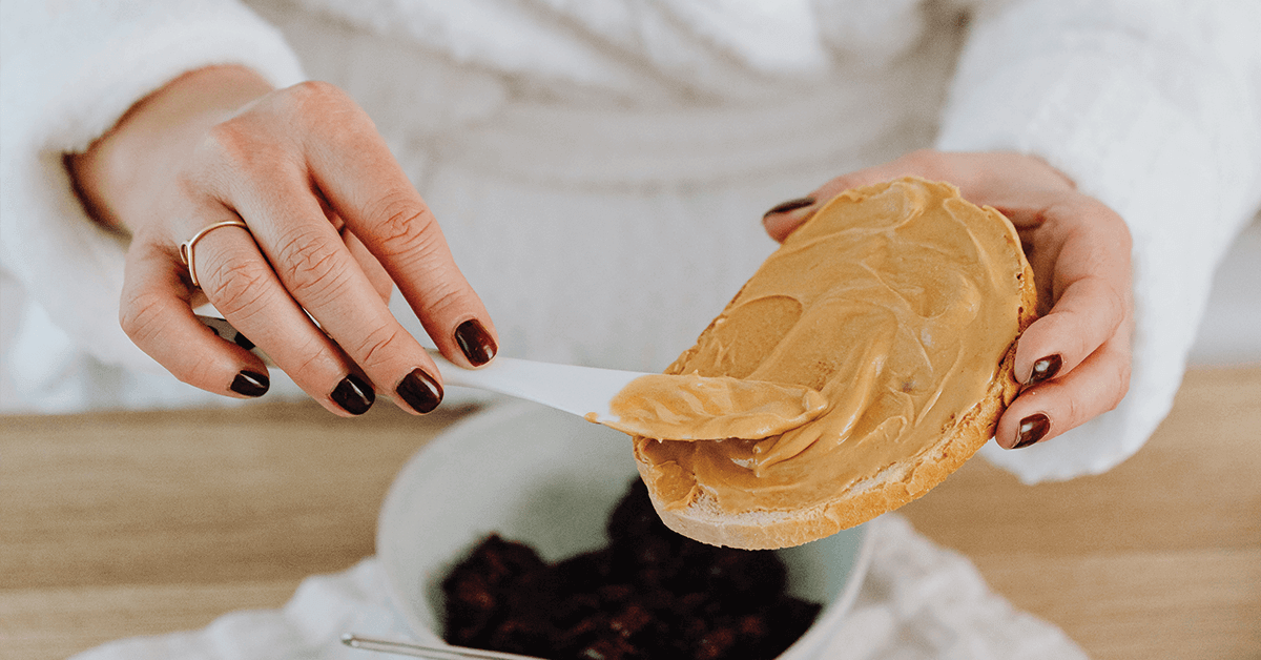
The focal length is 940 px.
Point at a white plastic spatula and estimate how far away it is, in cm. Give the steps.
Pixel: (598, 393)
Edge pixels: (200, 316), (820, 413)
Size in pixels = √((820 − 200)² + (413 − 316)²) = 628 px
True size ≈ 18.5 cm
Depth = focal length × true size ÷ size in pixels = 940 × 18.5 ÷ 628 = 27.7 cm
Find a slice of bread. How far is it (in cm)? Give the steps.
Pixel: (869, 352)
Edge pixels: (695, 538), (997, 212)
Size in pixels = √((997 − 695)² + (538 − 212)²) = 444 px
True size ≈ 13.0 cm
Depth = focal length × true size ÷ size in pixels = 940 × 13.0 ÷ 444 = 27.5 cm
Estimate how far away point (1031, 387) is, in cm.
27.5
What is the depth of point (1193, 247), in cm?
39.4
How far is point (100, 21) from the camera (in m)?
0.368
